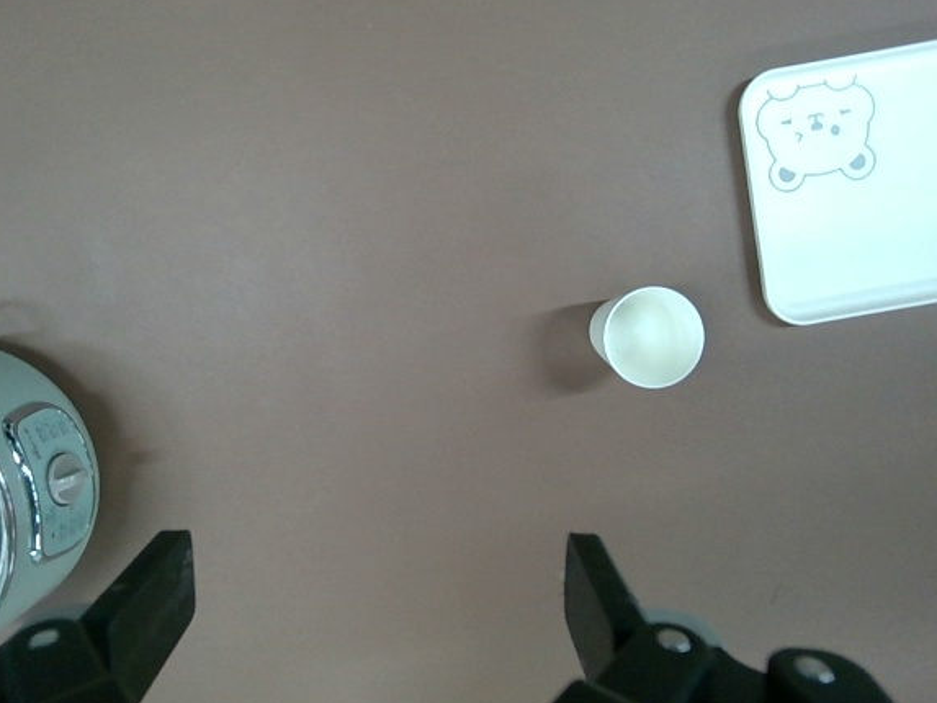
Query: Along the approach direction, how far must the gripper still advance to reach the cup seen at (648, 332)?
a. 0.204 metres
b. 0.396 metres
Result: b
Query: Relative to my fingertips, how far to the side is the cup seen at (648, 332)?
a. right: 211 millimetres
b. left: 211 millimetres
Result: a
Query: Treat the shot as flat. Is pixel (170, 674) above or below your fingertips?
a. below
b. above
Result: a
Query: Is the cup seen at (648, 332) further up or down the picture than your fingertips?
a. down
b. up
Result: b
